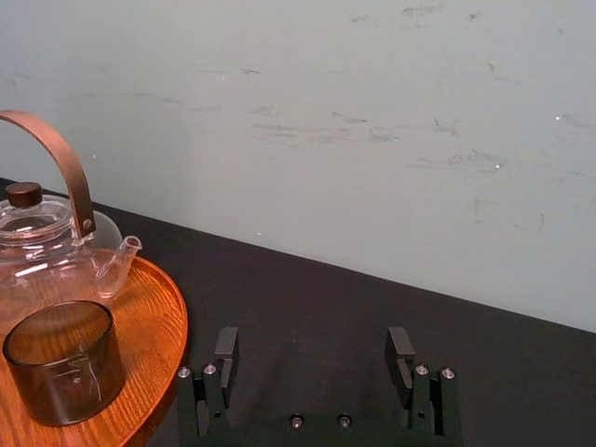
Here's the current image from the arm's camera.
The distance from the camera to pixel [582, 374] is 33.0 centimeters.
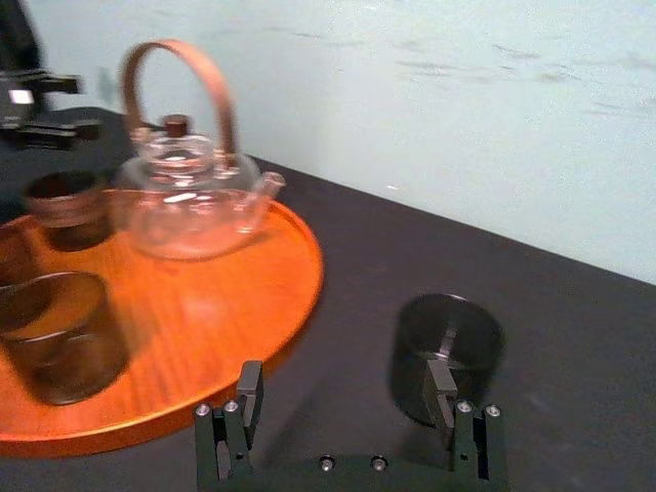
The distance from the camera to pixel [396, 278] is 38.3 centimeters.
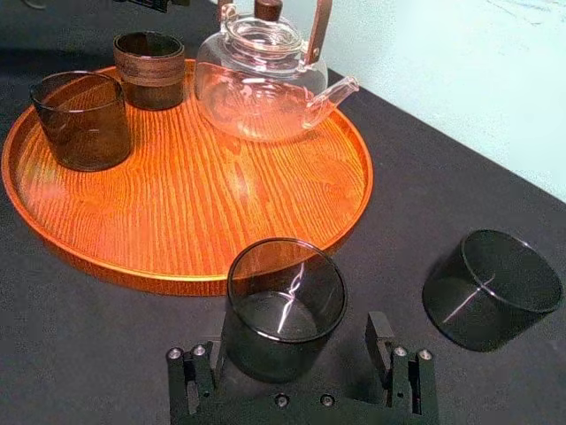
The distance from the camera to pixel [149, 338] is 21.2 centimeters.
